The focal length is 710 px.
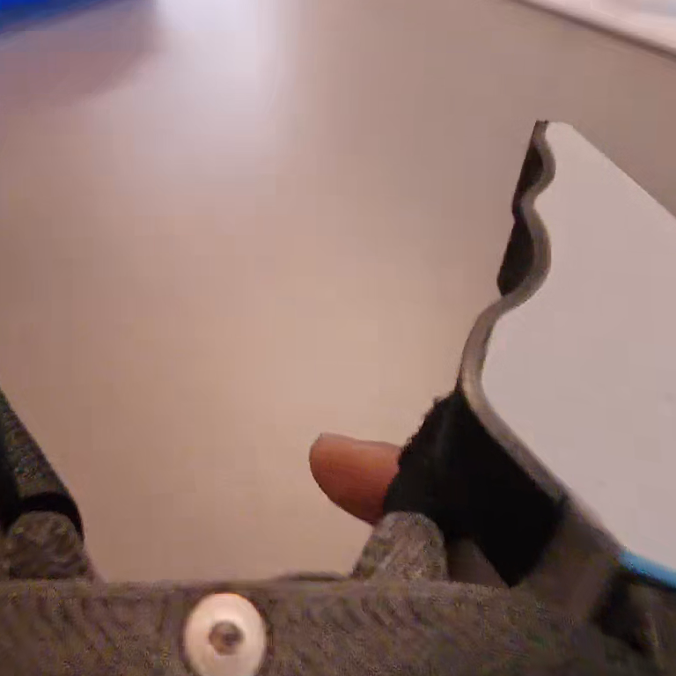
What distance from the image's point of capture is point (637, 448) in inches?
3.06

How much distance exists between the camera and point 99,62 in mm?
402

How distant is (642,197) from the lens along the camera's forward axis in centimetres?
10.7

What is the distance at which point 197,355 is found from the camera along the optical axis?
10.26 inches

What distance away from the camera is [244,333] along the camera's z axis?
270 mm

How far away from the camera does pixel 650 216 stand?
0.343 feet

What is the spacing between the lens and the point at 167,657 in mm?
55

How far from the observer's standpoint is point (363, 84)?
1.322 feet
